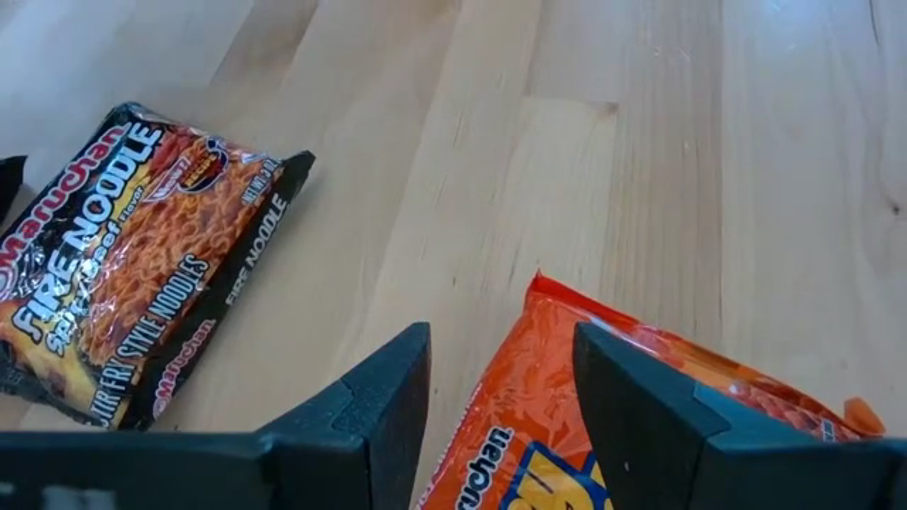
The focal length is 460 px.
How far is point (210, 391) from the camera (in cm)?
19.8
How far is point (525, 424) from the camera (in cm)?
16.7
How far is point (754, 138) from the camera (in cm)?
21.1
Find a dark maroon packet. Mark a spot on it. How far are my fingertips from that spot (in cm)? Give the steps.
Where the fingertips would meet: pixel (500, 339), depth ≈ 11.0 cm
Dark maroon packet: pixel (121, 269), depth ≈ 18.6 cm
Ahead = object depth − fingertip depth = 18.6 − 11.0 = 7.6 cm
Right of the fingertips ≈ -14.8 cm
Down from the fingertips ≈ -1.5 cm
Total distance = √(ahead² + right² + down²) = √(7.6² + (-14.8)² + (-1.5)²) = 16.7 cm
